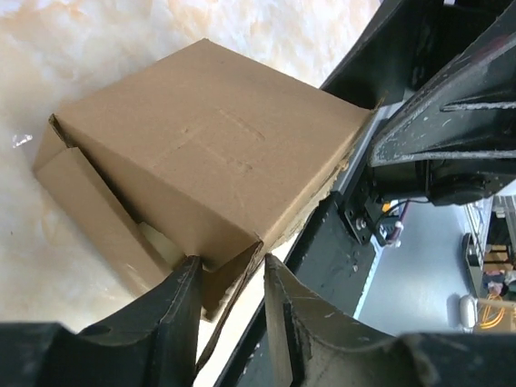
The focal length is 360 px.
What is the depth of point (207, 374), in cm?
26.4
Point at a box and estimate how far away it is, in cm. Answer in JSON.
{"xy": [212, 149], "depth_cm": 13.9}
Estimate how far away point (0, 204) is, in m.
0.176
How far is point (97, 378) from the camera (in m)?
0.047
